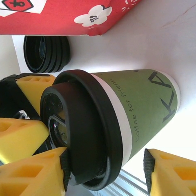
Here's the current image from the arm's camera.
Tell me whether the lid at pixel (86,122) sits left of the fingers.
Yep

